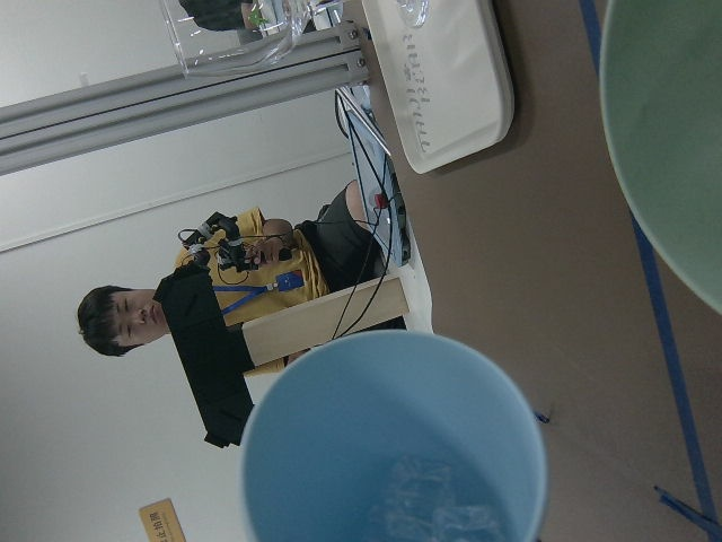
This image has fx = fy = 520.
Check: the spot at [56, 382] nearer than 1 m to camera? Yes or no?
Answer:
no
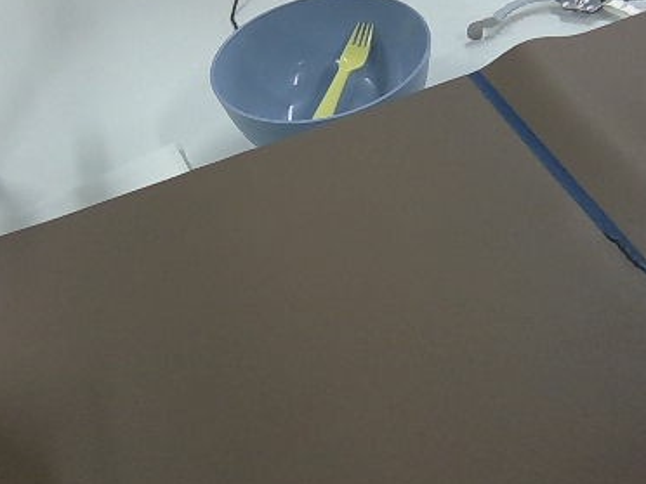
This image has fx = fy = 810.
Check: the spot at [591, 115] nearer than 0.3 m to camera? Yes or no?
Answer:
no
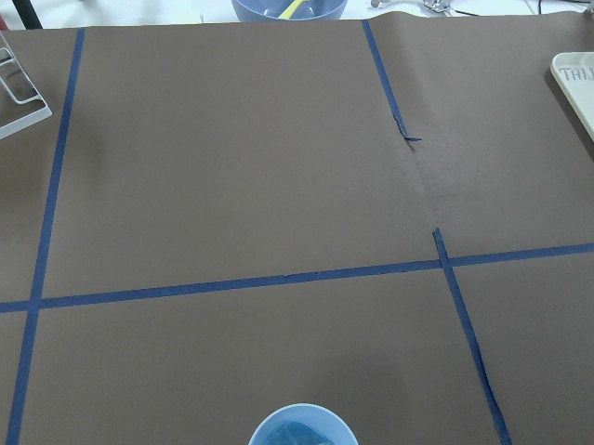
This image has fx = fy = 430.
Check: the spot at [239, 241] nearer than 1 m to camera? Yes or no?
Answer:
yes
